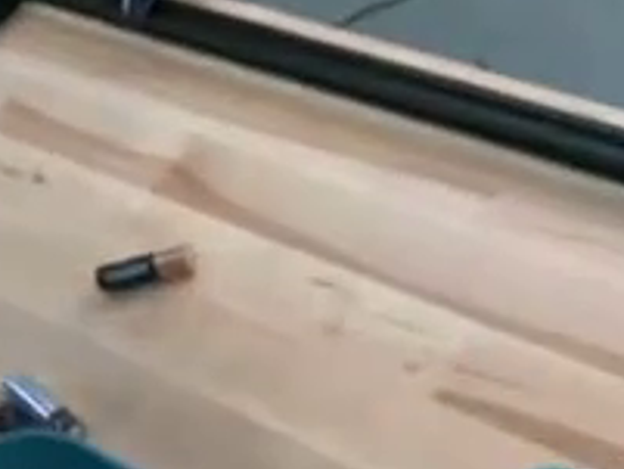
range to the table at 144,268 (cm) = 54.2
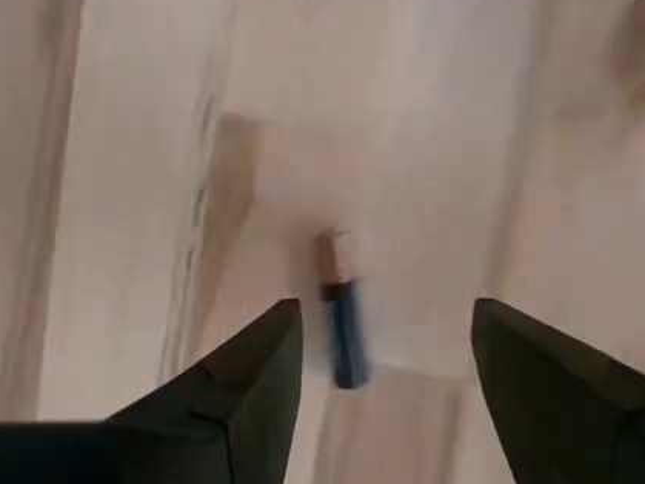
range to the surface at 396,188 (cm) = 14.6
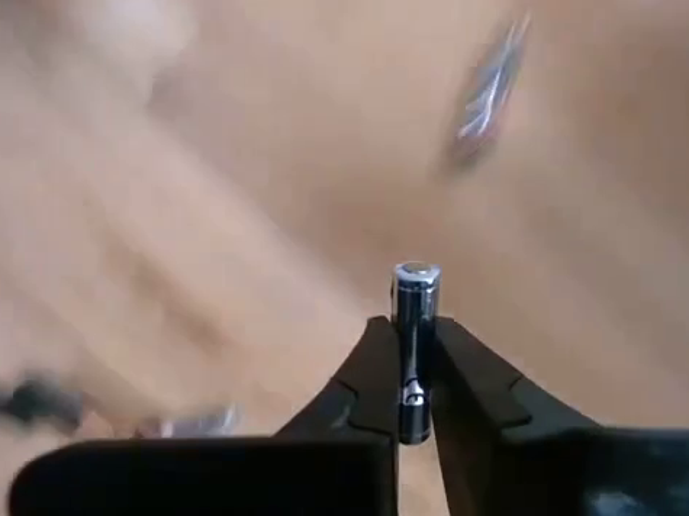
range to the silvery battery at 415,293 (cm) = 9.2
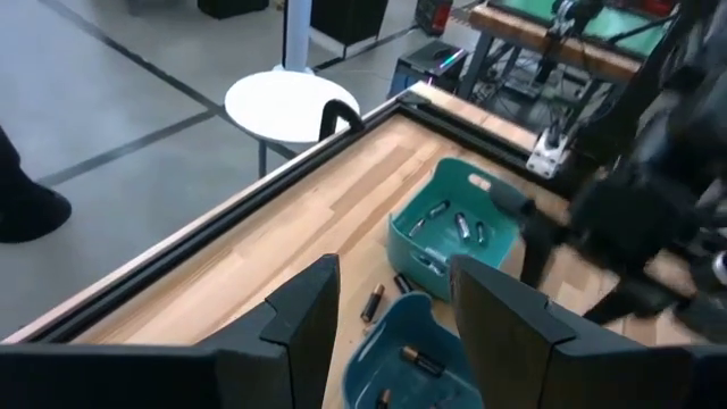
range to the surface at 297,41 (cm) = 235.8
